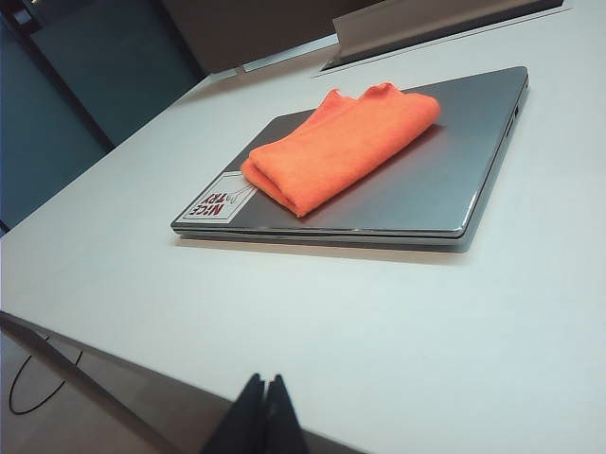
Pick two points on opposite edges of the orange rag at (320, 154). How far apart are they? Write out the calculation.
True span ~ 16.5 cm
Edges: (267, 195), (403, 92)
Span in pixels = sqrt((403 - 267)**2 + (195 - 92)**2) = 171 px
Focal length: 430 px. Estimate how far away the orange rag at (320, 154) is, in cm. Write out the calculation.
Distance from the camera = focal length * true span / span in pixels = 430 * 16.5 / 171 = 41.5 cm
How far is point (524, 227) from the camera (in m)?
0.276
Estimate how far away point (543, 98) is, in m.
0.382
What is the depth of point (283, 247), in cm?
37.7
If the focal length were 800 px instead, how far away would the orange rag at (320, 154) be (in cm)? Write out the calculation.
Distance from the camera = focal length * true span / span in pixels = 800 * 16.5 / 171 = 77.2 cm
